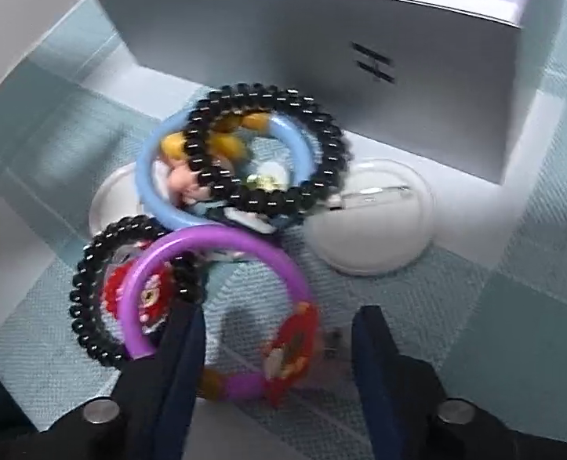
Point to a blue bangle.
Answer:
(150, 183)

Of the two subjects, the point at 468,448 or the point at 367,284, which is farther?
the point at 367,284

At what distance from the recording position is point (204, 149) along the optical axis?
144mm

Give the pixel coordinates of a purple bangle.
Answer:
(237,269)

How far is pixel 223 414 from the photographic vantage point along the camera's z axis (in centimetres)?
13.3

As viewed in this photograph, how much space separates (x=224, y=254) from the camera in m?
0.154

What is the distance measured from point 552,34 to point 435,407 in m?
0.147

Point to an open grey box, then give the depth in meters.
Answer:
(315, 27), 0.129 meters

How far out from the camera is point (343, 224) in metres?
0.150

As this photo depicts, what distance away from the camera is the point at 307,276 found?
0.147m

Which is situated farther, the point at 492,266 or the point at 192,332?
the point at 492,266

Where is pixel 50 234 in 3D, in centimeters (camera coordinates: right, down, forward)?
(-9.7, 0.3, 18.5)

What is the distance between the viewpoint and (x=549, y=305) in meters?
0.121

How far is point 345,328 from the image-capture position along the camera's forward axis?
0.136 m

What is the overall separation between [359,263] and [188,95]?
0.366ft

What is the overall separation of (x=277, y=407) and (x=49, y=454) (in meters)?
0.076

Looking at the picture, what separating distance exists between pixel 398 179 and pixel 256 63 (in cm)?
6.4

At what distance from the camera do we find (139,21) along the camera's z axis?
18.6 cm

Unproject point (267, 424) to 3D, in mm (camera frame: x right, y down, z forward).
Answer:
(-4, 55, 128)
